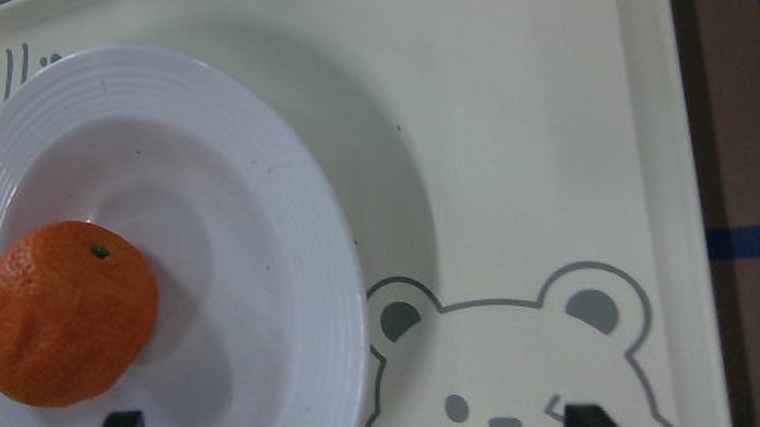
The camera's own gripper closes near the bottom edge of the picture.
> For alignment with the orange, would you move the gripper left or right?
It's left for the orange.
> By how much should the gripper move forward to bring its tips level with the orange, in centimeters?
10.6 centimeters.
